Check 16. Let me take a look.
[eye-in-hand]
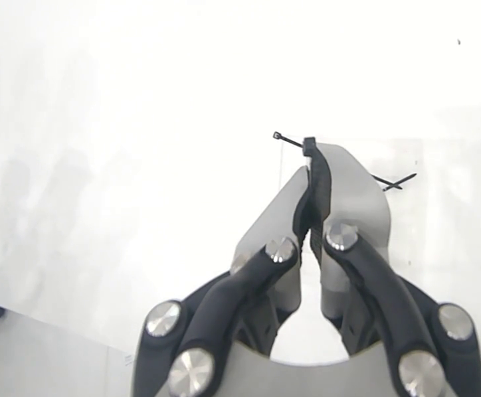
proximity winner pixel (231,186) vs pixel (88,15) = pixel (231,186)
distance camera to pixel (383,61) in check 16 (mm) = 196
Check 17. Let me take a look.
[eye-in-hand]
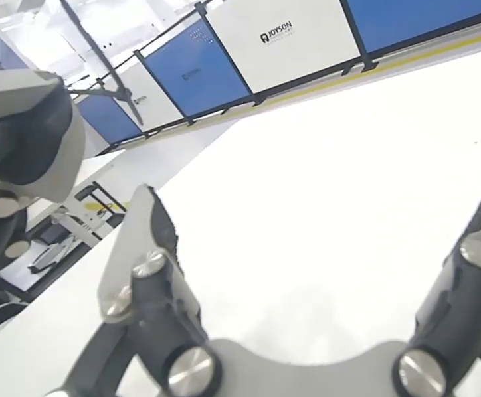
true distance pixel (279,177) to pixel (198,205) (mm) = 144
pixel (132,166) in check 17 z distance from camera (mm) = 4031
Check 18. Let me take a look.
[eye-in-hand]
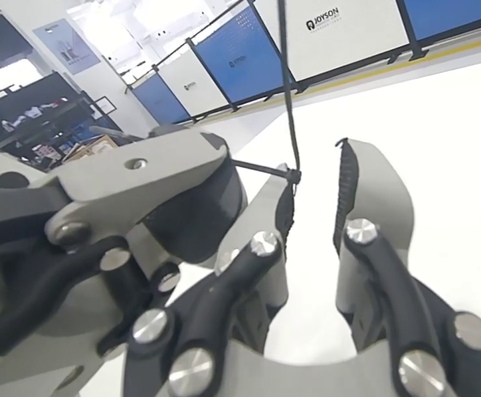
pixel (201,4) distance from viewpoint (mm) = 6949
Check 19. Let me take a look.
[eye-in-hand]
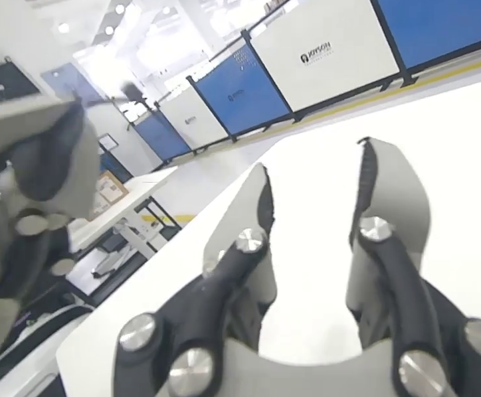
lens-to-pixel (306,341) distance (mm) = 240
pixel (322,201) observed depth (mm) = 389
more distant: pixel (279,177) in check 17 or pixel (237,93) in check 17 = pixel (237,93) in check 17
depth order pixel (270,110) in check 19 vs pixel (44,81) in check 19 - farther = pixel (44,81) in check 19
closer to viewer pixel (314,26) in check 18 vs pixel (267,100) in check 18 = pixel (314,26) in check 18
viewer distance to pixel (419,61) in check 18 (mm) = 1914
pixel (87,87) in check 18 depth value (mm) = 5309
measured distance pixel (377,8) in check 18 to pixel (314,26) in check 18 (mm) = 627
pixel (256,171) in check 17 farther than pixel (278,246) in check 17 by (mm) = 155
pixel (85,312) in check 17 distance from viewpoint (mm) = 418
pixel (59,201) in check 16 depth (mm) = 405
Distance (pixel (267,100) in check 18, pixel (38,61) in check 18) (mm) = 3744
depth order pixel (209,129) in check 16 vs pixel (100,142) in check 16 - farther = pixel (100,142) in check 16
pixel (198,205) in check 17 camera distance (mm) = 478
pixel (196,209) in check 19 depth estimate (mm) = 2995
